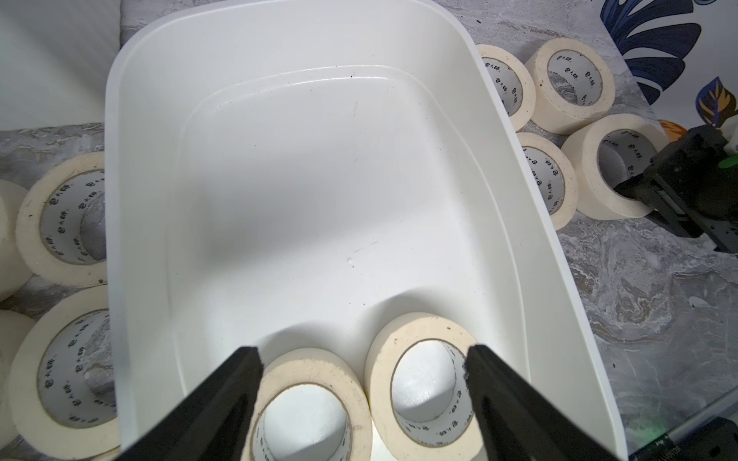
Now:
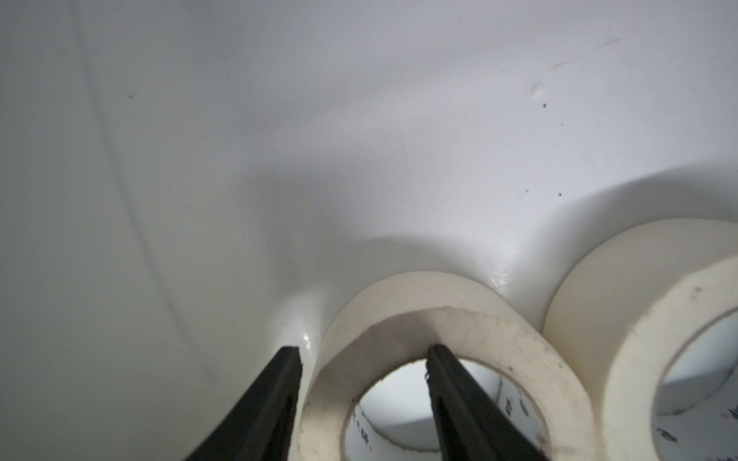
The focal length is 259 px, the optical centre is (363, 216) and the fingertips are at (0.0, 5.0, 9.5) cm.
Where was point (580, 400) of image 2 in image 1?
[361, 398]
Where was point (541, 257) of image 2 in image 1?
[359, 334]
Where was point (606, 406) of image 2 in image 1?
[371, 398]
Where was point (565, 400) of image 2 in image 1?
[355, 399]
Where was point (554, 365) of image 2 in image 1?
[348, 381]
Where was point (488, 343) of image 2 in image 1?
[321, 373]
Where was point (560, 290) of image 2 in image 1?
[369, 350]
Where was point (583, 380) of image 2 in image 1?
[364, 389]
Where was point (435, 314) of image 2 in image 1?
[298, 362]
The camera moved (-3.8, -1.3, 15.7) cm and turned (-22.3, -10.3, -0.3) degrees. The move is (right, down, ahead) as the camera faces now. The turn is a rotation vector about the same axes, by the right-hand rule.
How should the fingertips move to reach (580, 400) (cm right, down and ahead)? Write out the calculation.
Same point in image 1: (361, 398)
Lens distortion: small
Without the rotation = (361, 398) rotated by (22.3, 10.3, 0.3) degrees = (404, 276)
Disparity in x = 404 − 580 = -176 px
Pixels from centre = 404 − 363 = 41 px
Depth = (focal length × move right − pixels from centre × move ahead) ÷ disparity = (259 × (-3.8) − 41 × 15.7) ÷ (-176) = (-984.2 − 643.7) ÷ (-176) = -1627.9 ÷ (-176) = 9.2 cm
Right of the camera ≈ 7.7 cm
Down from the camera ≈ 6.2 cm
From the fingertips = (right, down, depth) − fingertips = (7.7, 6.2, 9.2) − (0.0, 5.0, 9.5) = (7.7, 1.2, -0.3) cm
Between the fingers? no
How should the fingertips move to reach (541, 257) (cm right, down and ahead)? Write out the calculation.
Same point in image 1: (359, 334)
Lens distortion: small
Without the rotation = (359, 334) rotated by (22.3, 10.3, 0.3) degrees = (404, 227)
Disparity in x = 404 − 541 = -137 px
Pixels from centre = 404 − 363 = 41 px
Depth = (focal length × move right − pixels from centre × move ahead) ÷ disparity = (259 × (-3.8) − 41 × 15.7) ÷ (-137) = (-984.2 − 643.7) ÷ (-137) = -1627.9 ÷ (-137) = 11.9 cm
Right of the camera = (x − centre x) × depth ÷ focal length = (541 − 363) × 11.9 ÷ 259 = 8.2 cm
Down from the camera = (y − centre y) × depth ÷ focal length = (257 − 216) × 11.9 ÷ 259 = 1.9 cm
From the fingertips = (right, down, depth) − fingertips = (8.2, 1.9, 11.9) − (0.0, 5.0, 9.5) = (8.2, -3.1, 2.4) cm
Between the fingers? no
